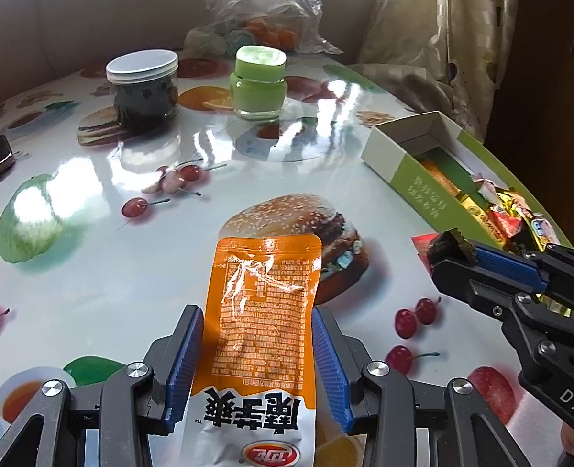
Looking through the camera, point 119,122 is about 10 in away.
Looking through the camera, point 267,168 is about 9 in away.
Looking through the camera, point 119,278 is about 6 in away.
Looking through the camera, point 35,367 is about 4 in away.
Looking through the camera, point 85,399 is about 2 in away.
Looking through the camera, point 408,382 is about 3 in away.
